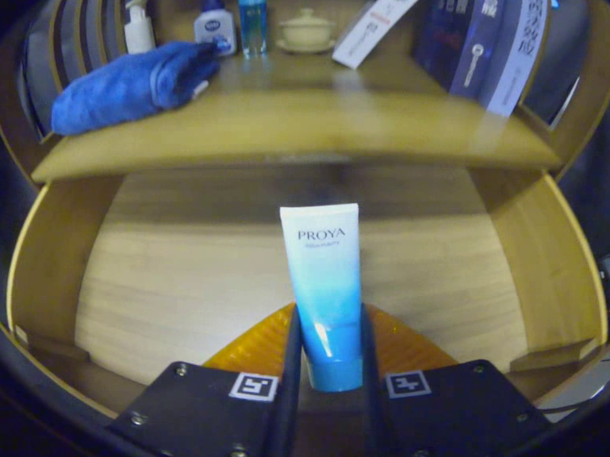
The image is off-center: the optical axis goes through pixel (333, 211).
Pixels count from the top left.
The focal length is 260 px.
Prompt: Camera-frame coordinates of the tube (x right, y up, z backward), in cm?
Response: (-0.5, -3.4, -12.1)

